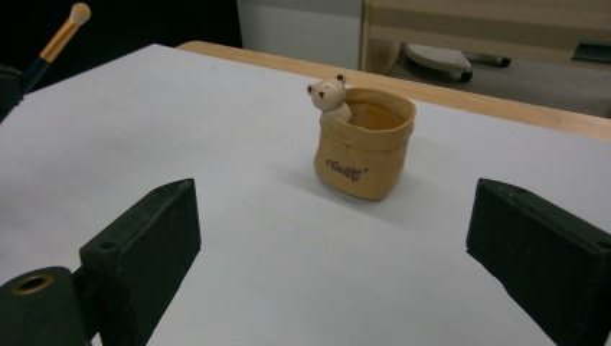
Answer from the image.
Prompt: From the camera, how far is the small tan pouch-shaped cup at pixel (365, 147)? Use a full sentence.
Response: The camera is separated from the small tan pouch-shaped cup at pixel (365, 147) by 24.3 centimetres.

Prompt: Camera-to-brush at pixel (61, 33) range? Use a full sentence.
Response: By my estimate, the brush at pixel (61, 33) is 21.8 centimetres from the camera.

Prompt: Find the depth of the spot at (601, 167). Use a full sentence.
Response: The depth of the spot at (601, 167) is 30.1 centimetres.

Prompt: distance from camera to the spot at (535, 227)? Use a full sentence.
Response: The camera depth at the spot at (535, 227) is 7.4 centimetres.

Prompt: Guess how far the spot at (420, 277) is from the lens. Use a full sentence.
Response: The distance from the camera to the spot at (420, 277) is 22.3 centimetres.

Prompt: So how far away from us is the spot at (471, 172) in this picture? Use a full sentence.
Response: From the viewpoint of this photo, the spot at (471, 172) is 30.5 centimetres away.

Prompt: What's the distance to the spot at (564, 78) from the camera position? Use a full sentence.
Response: In camera coordinates, the spot at (564, 78) has a depth of 167.7 centimetres.

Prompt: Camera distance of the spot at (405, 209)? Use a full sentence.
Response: From the viewpoint of this photo, the spot at (405, 209) is 27.3 centimetres away.

